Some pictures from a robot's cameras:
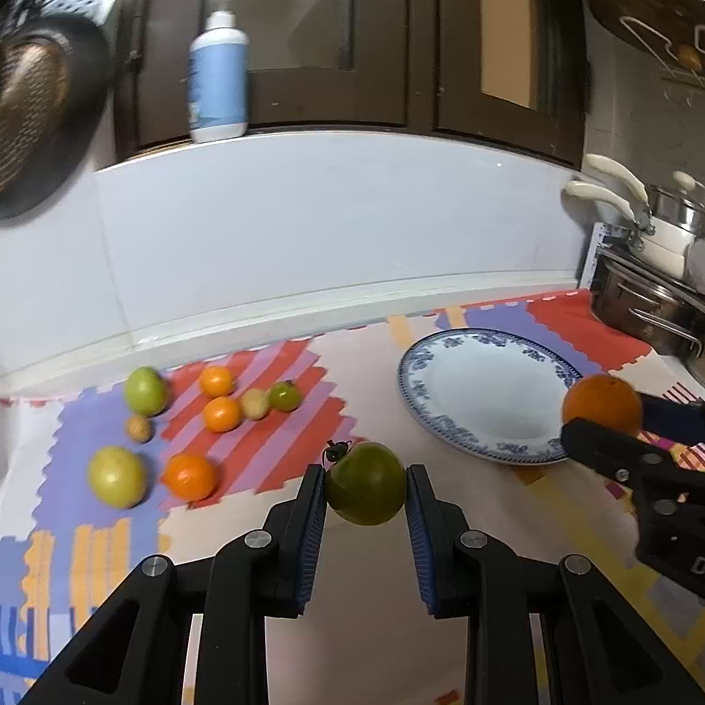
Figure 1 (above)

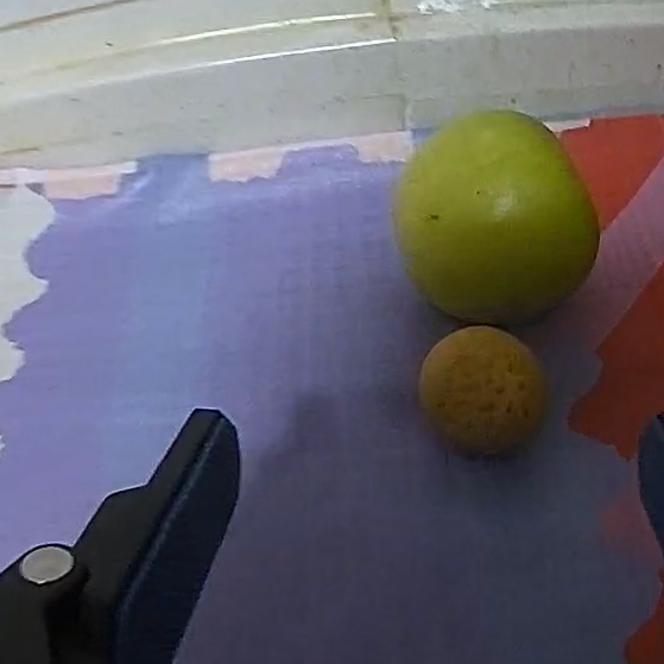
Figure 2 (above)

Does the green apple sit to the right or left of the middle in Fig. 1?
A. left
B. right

A

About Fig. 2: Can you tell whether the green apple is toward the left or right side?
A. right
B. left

A

